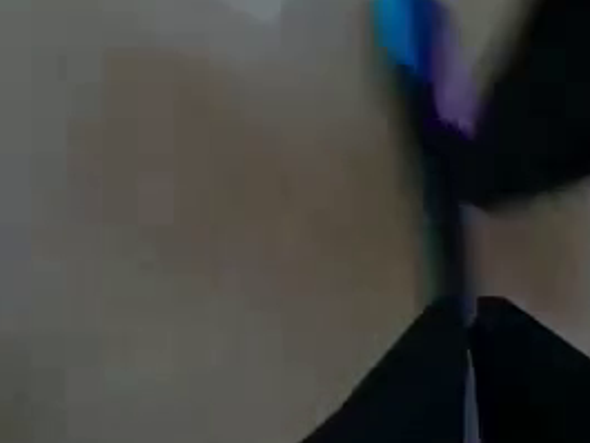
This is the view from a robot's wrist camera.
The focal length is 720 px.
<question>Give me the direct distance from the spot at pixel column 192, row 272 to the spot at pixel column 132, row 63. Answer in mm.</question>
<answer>42</answer>
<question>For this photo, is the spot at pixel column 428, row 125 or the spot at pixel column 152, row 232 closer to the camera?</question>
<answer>spot at pixel column 152, row 232</answer>
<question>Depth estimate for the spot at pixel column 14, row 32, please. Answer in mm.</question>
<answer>136</answer>
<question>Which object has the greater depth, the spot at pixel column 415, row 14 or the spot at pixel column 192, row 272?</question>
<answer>spot at pixel column 415, row 14</answer>
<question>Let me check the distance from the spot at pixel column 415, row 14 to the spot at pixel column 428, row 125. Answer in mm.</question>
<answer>26</answer>
